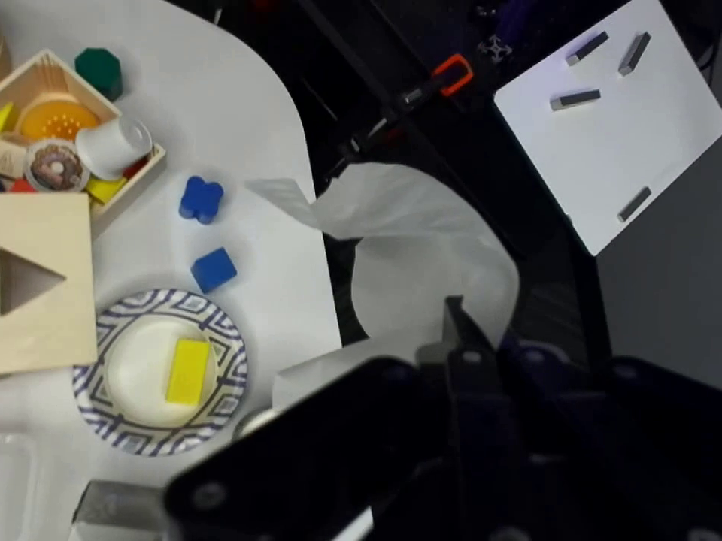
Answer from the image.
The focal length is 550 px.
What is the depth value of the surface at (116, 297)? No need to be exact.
54 cm.

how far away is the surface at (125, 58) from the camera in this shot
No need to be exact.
57 cm.

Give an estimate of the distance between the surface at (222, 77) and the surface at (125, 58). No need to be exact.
10 cm.

